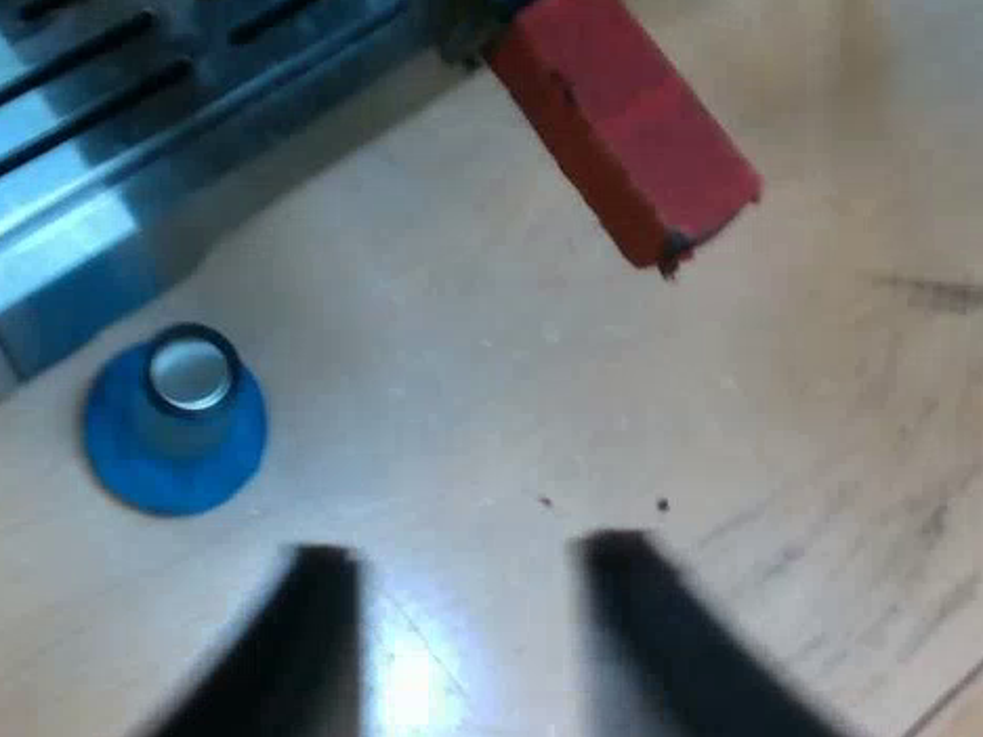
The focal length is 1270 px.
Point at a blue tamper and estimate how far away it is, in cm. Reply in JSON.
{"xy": [177, 423], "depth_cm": 30.1}
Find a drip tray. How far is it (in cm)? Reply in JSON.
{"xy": [72, 133], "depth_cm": 32.3}
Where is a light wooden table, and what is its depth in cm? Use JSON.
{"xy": [849, 448], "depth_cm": 42.0}
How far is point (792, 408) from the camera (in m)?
0.419
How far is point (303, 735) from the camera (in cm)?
8.3
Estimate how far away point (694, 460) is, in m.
0.405
